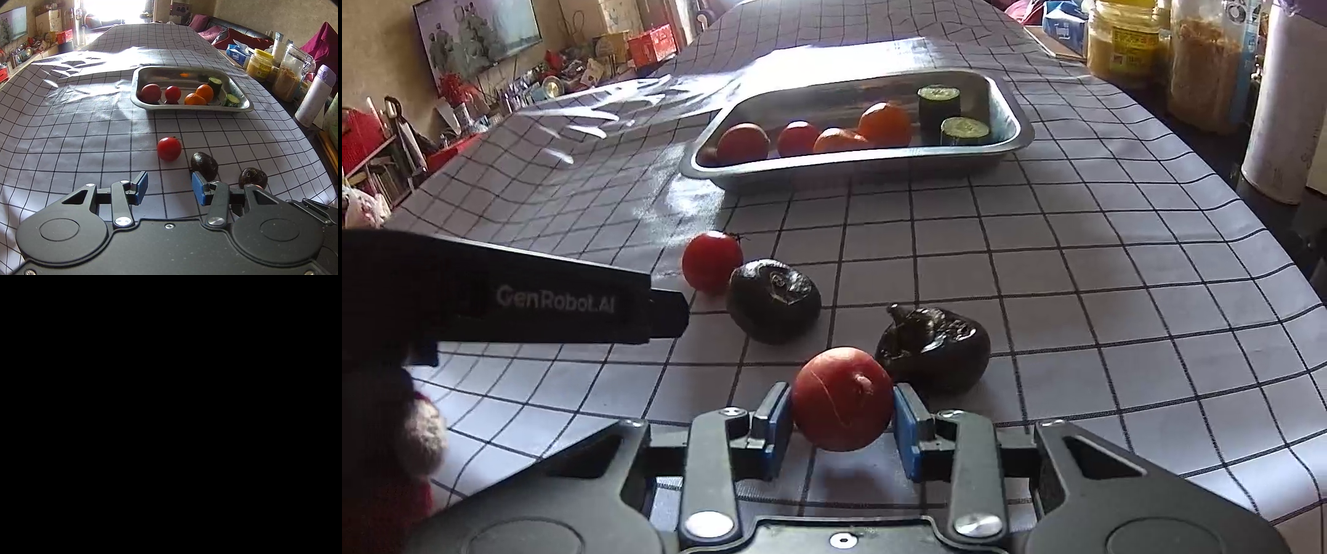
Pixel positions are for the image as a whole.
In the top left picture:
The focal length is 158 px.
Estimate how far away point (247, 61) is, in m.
0.52
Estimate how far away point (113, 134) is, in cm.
24.5
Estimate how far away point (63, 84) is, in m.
0.34
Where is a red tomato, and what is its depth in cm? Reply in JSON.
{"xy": [169, 148], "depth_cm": 20.5}
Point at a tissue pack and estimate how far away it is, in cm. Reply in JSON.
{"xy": [236, 55], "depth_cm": 56.2}
